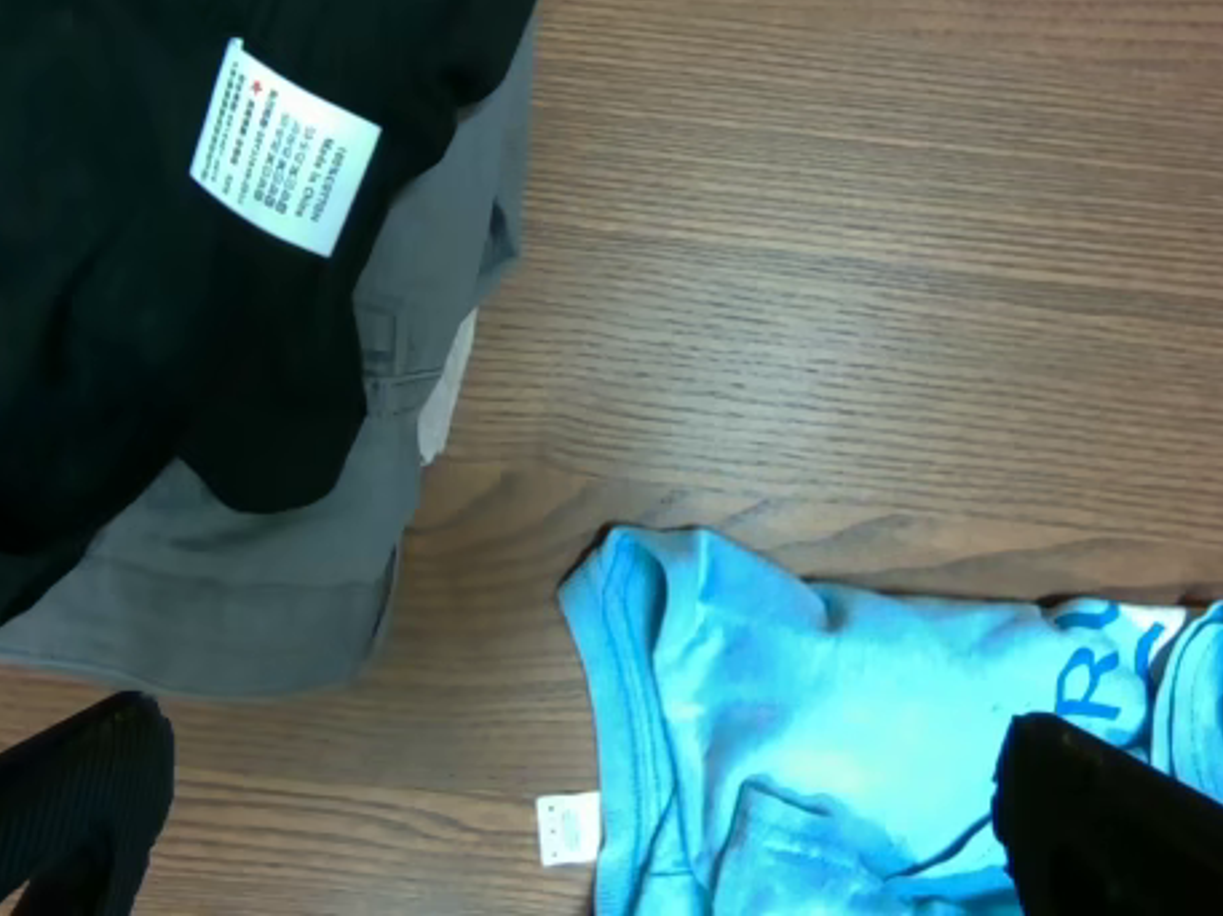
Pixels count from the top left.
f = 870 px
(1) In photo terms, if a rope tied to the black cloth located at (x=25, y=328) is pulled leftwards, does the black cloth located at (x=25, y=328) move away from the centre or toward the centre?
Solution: away from the centre
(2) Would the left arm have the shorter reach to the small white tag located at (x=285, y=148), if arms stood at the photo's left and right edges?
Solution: yes
